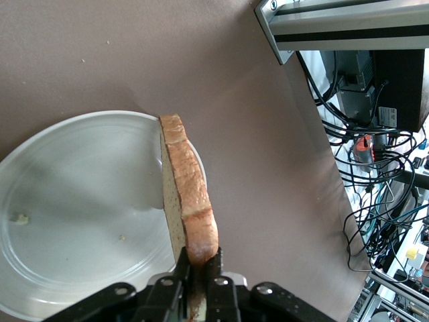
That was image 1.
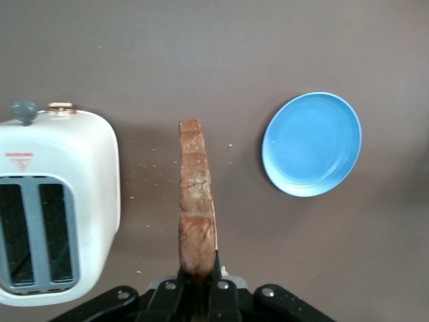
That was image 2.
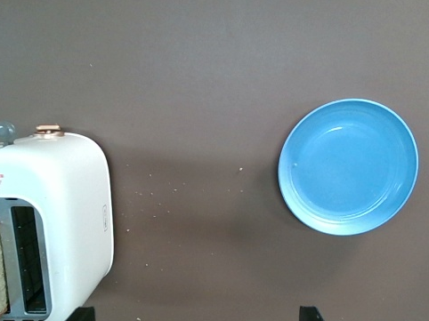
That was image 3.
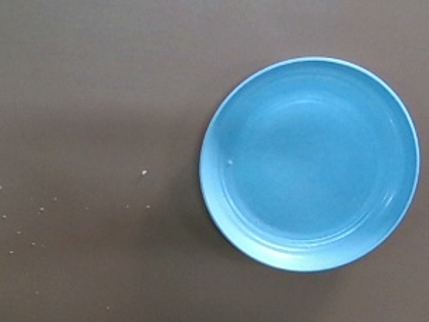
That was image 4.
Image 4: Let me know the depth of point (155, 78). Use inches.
Approx. 19.4 inches
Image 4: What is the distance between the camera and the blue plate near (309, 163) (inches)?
Approx. 20.2 inches
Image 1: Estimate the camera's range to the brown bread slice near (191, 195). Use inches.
Approx. 5.8 inches
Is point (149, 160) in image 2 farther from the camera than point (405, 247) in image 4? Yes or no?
No
